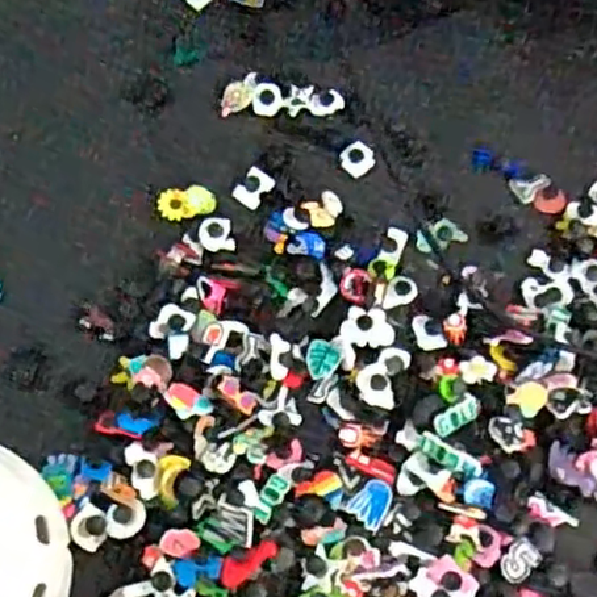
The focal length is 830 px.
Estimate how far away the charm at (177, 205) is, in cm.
59.0
